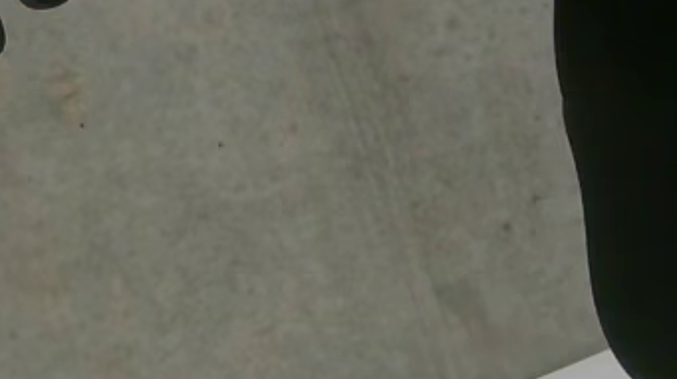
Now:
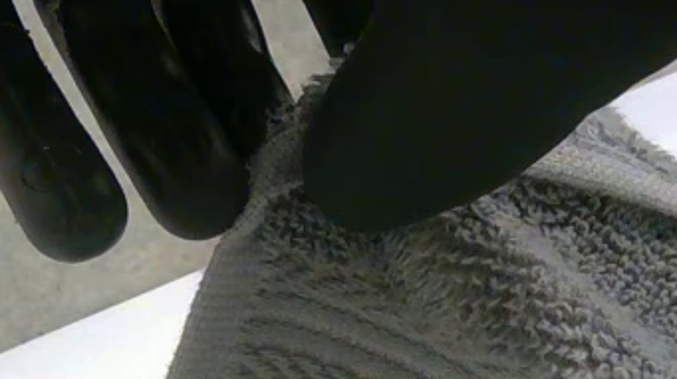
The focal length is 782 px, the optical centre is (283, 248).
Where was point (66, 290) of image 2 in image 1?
out of view
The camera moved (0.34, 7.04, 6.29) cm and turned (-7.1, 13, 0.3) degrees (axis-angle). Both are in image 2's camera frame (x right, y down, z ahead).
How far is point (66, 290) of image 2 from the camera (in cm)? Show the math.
In image 1: out of view, so can't triangulate
Estimated depth ≈ 66.8 cm
